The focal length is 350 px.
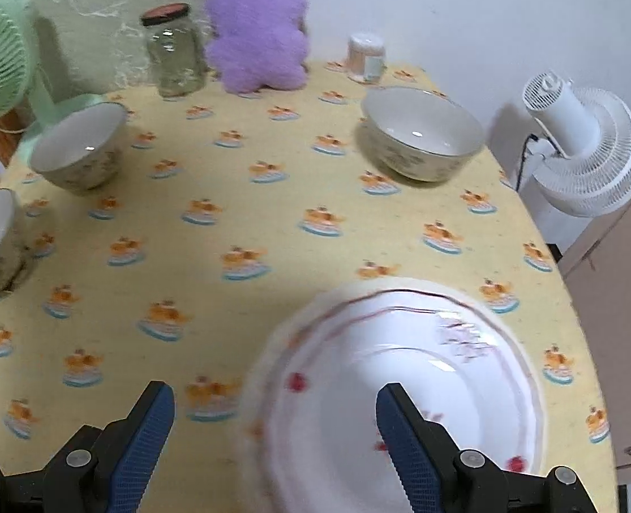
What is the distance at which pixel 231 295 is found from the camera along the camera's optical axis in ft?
0.89

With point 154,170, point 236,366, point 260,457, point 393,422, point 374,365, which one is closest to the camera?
point 393,422

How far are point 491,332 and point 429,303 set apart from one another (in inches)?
1.91

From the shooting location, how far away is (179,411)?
21.5 cm

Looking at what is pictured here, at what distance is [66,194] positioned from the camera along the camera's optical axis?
13.30 inches

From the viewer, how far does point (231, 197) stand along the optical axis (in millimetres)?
333

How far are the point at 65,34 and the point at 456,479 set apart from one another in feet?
2.23

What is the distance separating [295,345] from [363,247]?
128 mm

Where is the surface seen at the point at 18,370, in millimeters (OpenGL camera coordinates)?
(-264, -95, -215)

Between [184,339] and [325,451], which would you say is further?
[184,339]

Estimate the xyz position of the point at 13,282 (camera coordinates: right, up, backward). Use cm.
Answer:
(-31.5, -1.7, -26.4)

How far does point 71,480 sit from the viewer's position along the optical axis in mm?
52

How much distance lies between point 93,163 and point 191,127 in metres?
0.15

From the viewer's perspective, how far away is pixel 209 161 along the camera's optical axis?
1.199 feet

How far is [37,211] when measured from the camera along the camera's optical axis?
322mm

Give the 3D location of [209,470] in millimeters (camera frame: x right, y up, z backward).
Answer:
(-68, -142, -192)

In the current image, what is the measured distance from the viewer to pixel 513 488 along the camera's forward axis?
0.06 m

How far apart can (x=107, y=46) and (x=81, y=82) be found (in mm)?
87

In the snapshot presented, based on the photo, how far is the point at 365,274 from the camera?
0.946 ft

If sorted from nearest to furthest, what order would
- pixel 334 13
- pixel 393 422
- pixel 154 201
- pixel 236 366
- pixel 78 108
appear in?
pixel 393 422, pixel 236 366, pixel 154 201, pixel 78 108, pixel 334 13

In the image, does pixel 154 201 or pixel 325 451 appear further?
pixel 154 201

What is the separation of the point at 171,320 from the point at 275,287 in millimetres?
88

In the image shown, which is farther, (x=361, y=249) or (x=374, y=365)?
(x=361, y=249)
